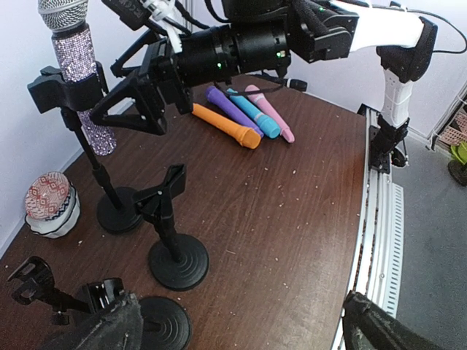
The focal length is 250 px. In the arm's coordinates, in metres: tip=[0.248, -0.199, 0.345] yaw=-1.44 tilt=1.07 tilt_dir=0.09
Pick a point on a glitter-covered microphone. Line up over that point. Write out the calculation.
Glitter-covered microphone: pixel (63, 16)
Where the gripper would land: (227, 333)
Offset right in the image ~ -0.160 m
Offset up in the image ~ 0.184 m
Image right, in the arm's axes = (cos(yaw), sin(yaw)) = (cos(-1.44), sin(-1.44)) = (0.130, -0.991)
Image up, in the arm's axes = (-sin(yaw), cos(yaw)) = (0.991, 0.130)
Move = offset right * image right + offset up * image up = -0.160 * (0.130, -0.991) + 0.184 * (0.991, 0.130) = (0.162, 0.182) m
New position = tip + move = (0.248, -0.199) + (0.162, 0.182) = (0.410, -0.017) m
Length of the move = sqrt(0.162**2 + 0.182**2) = 0.244 m
Lined up before the move (within 0.02 m)? 0.244 >= 0.02, so no
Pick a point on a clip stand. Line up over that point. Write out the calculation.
Clip stand: pixel (179, 258)
Where the gripper would land: (227, 333)
Offset right in the image ~ -0.086 m
Offset up in the image ~ 0.121 m
Image right, in the arm's axes = (cos(yaw), sin(yaw)) = (cos(-1.44), sin(-1.44)) = (0.130, -0.991)
Image up, in the arm's axes = (-sin(yaw), cos(yaw)) = (0.991, 0.130)
Move = offset right * image right + offset up * image up = -0.086 * (0.130, -0.991) + 0.121 * (0.991, 0.130) = (0.109, 0.101) m
New position = tip + move = (0.248, -0.199) + (0.109, 0.101) = (0.357, -0.098) m
Length of the move = sqrt(0.109**2 + 0.101**2) = 0.149 m
Lined up before the move (within 0.02 m)? 0.149 >= 0.02, so no
